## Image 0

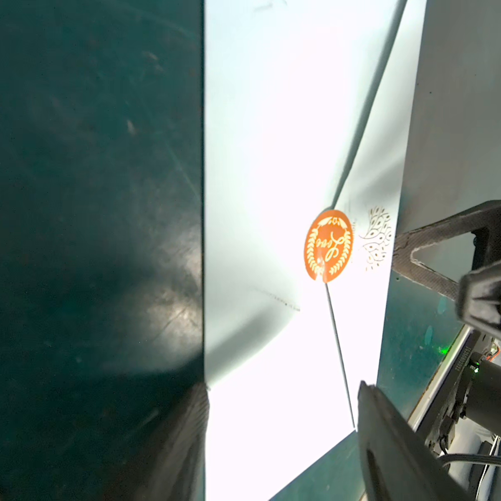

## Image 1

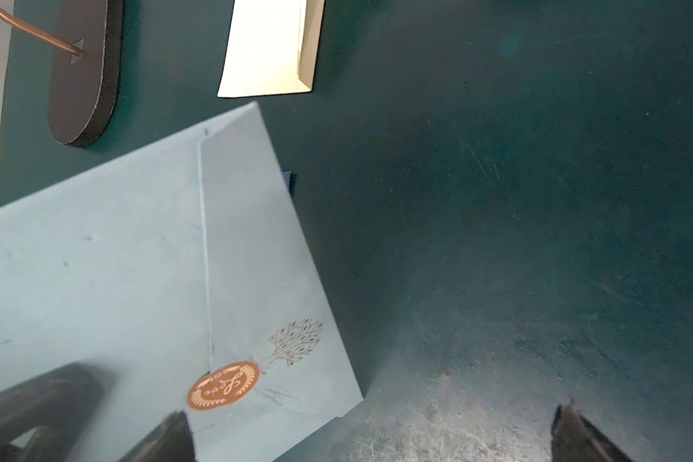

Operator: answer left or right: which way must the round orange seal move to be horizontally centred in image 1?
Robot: right
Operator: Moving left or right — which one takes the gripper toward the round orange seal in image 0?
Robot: right
